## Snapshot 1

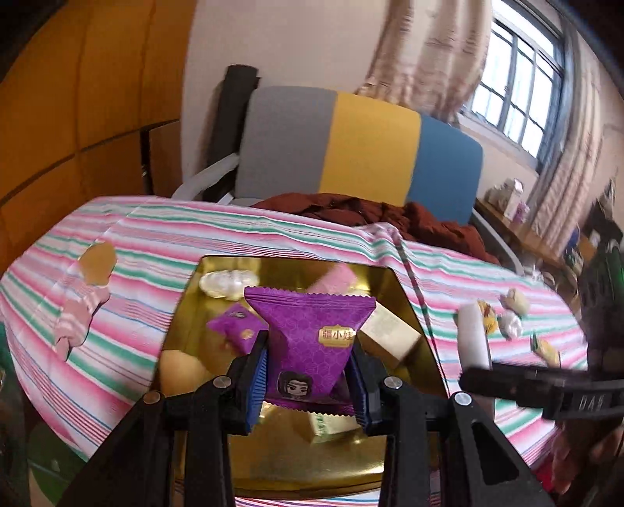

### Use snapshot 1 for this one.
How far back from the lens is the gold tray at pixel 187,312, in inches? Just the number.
10.5

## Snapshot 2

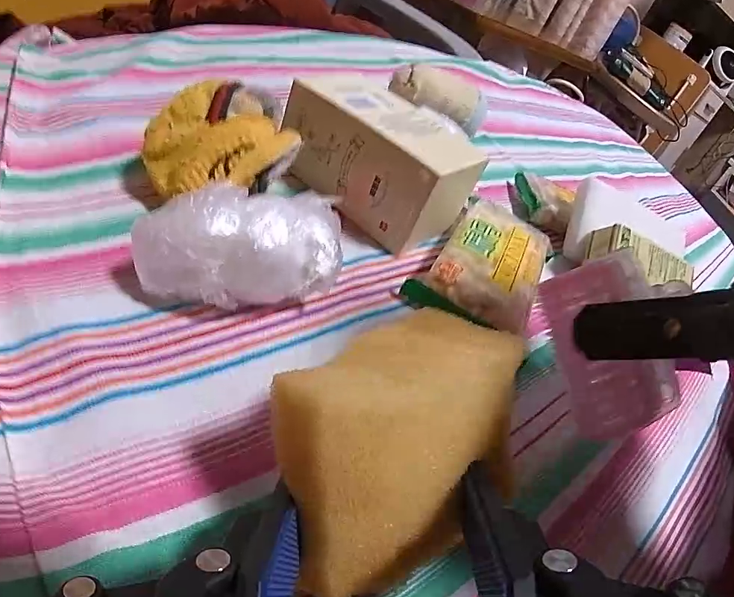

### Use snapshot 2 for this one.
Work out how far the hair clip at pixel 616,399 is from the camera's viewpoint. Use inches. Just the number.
5.4

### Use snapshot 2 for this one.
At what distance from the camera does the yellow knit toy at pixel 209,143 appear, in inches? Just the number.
7.2

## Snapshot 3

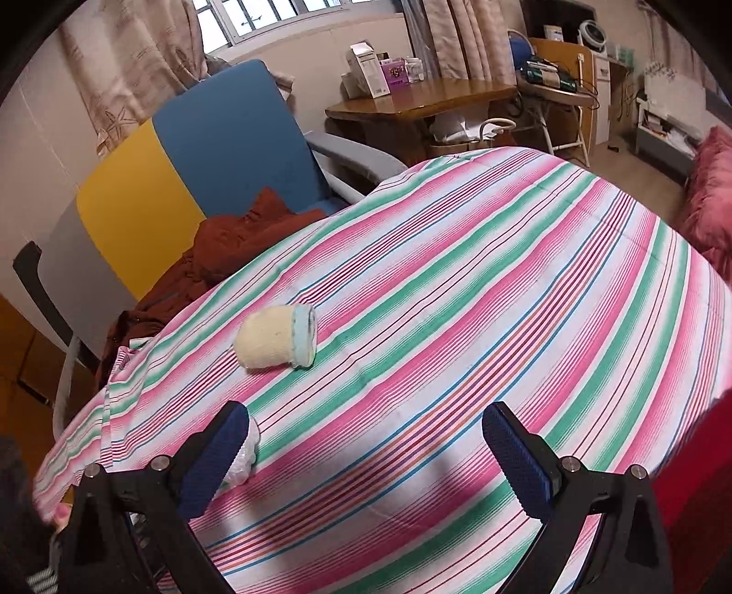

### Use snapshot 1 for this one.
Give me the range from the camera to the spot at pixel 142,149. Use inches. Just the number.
32.7

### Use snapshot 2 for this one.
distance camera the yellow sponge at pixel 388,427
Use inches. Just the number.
4.1

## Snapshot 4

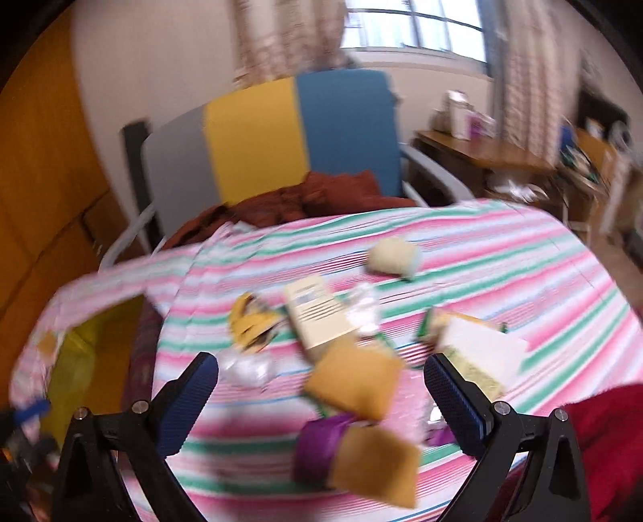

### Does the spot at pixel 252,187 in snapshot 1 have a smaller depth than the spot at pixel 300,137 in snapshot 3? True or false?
false

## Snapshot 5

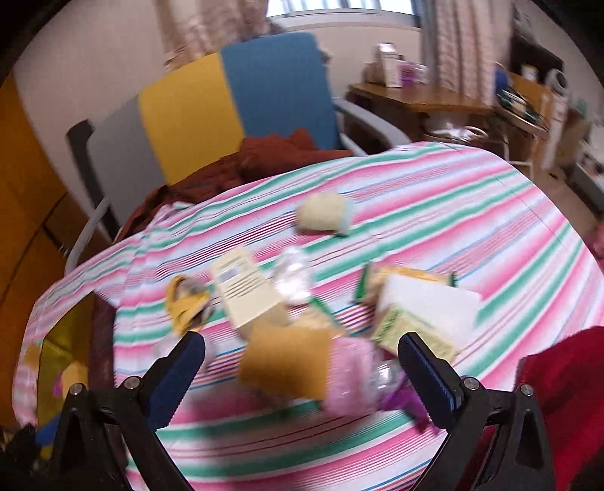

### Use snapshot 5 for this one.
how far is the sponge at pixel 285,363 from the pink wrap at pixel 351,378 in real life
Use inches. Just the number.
2.2

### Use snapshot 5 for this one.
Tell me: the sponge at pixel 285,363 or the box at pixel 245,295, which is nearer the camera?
sponge

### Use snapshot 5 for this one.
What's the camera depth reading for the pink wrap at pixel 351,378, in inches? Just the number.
6.9

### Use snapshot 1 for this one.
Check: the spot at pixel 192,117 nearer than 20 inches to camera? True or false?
false

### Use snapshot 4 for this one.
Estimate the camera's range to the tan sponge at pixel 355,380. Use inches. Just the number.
8.0

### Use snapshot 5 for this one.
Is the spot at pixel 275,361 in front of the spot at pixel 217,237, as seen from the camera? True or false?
true

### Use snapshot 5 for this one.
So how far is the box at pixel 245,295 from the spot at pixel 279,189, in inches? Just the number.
10.2

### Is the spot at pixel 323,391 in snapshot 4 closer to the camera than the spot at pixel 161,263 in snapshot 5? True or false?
true

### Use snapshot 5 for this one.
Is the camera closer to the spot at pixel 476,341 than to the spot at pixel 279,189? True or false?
true

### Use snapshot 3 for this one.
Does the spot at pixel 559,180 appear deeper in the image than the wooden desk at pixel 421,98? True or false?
false

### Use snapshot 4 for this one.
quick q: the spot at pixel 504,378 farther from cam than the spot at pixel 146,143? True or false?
false

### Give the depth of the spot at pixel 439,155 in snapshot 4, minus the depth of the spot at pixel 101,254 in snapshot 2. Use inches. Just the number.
34.5

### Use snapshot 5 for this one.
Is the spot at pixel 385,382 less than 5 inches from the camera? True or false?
false

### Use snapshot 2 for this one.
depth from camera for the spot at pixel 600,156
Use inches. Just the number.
19.1

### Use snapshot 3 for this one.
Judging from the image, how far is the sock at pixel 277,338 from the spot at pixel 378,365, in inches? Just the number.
3.6

